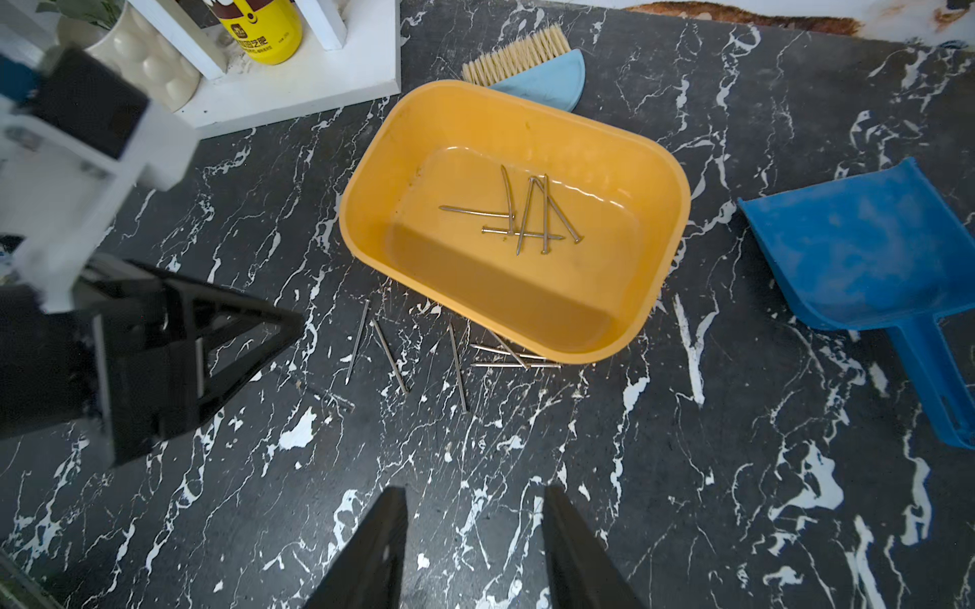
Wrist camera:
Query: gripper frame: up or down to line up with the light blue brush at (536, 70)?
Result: up
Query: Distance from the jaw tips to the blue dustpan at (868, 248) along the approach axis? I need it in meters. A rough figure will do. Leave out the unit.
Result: 0.19
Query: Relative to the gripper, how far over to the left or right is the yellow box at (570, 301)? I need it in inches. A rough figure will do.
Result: right by 3
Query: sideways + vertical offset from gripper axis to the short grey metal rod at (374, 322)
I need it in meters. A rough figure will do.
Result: left by 0.10; down by 0.07
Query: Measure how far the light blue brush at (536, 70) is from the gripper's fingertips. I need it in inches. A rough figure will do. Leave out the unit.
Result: 15
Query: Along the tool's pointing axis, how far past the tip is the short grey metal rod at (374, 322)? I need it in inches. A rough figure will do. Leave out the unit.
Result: 9
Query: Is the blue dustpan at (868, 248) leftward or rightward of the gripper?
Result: right
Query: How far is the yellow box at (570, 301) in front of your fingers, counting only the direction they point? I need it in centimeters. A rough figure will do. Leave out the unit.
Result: 20
